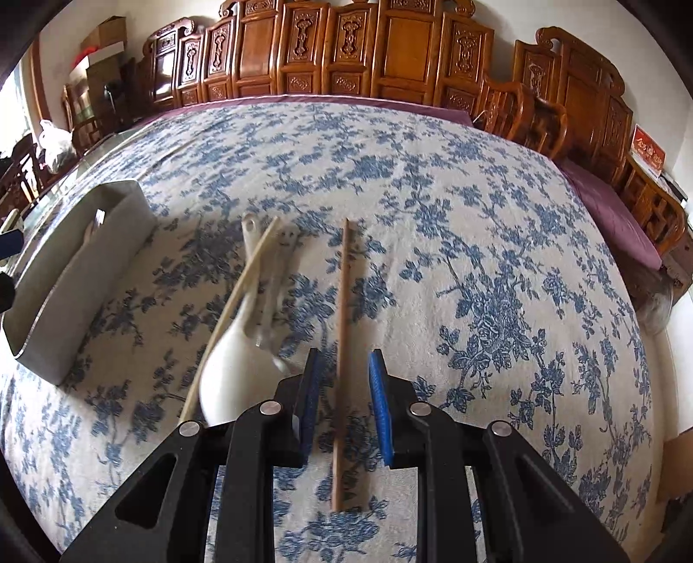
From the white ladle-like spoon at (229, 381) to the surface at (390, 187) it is 232 mm.
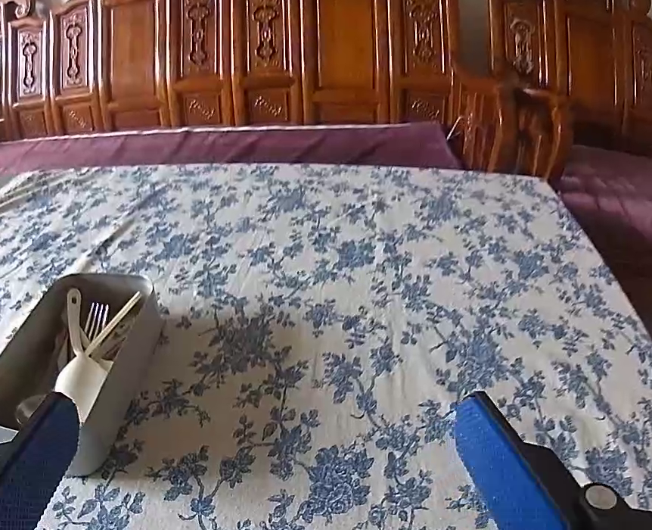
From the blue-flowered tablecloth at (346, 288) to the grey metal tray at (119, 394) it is 271 mm.
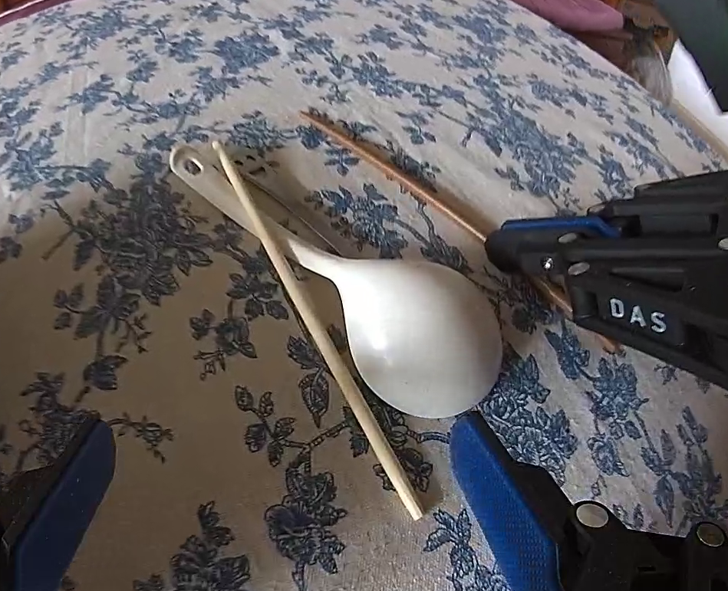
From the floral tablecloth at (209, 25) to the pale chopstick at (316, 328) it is 322 mm.
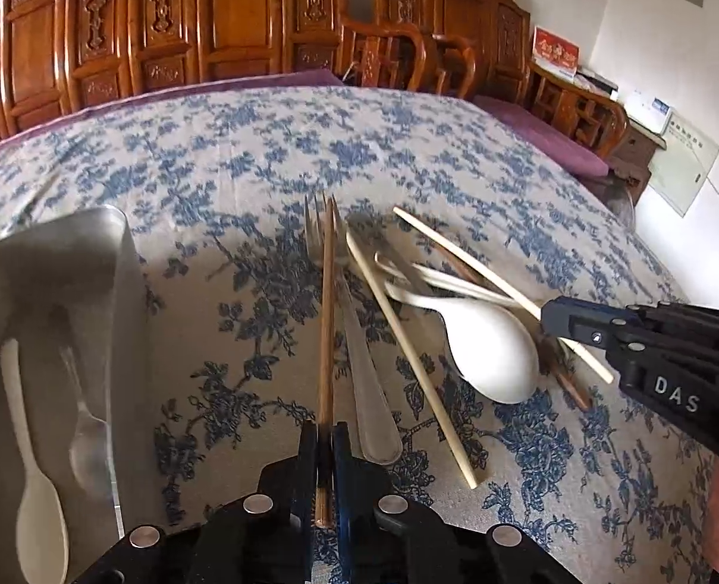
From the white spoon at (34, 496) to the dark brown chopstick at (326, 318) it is 166 mm.
